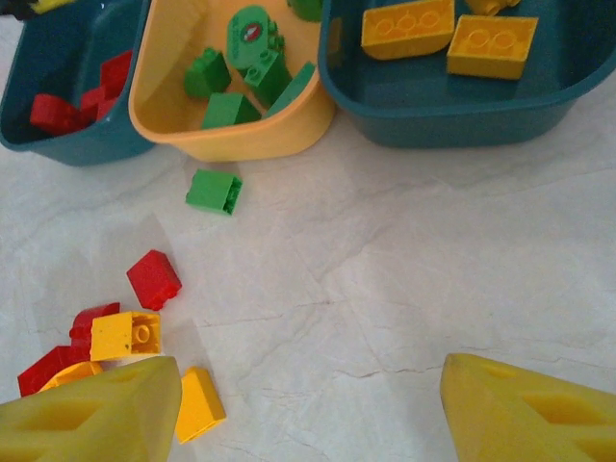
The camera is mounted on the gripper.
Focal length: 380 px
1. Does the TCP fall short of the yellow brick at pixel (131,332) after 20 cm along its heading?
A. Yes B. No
B.
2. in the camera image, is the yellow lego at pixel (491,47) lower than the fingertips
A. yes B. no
B.
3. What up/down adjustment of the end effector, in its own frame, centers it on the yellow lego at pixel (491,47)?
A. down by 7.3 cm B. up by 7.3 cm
B.
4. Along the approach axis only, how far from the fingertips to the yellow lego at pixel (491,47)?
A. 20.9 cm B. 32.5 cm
A.
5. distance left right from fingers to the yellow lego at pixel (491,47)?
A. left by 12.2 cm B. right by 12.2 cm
B.
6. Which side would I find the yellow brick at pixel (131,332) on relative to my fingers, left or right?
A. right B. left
B.
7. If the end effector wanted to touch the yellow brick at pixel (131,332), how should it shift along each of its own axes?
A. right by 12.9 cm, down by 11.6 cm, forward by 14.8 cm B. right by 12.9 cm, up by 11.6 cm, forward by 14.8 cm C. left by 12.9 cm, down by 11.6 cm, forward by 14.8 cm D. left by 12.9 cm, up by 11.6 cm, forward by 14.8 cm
C.
